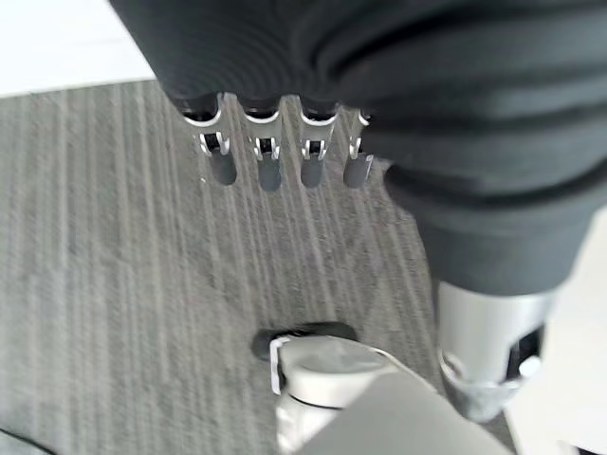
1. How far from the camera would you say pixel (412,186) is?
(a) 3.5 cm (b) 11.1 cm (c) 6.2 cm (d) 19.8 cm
(c) 6.2 cm
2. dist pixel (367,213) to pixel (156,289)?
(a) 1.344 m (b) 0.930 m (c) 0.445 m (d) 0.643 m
(c) 0.445 m
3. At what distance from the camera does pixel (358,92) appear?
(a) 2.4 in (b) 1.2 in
(a) 2.4 in
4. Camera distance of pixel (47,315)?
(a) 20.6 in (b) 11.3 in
(a) 20.6 in
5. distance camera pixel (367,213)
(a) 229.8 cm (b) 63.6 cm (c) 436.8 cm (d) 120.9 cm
(b) 63.6 cm
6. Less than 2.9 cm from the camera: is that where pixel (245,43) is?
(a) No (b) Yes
(a) No
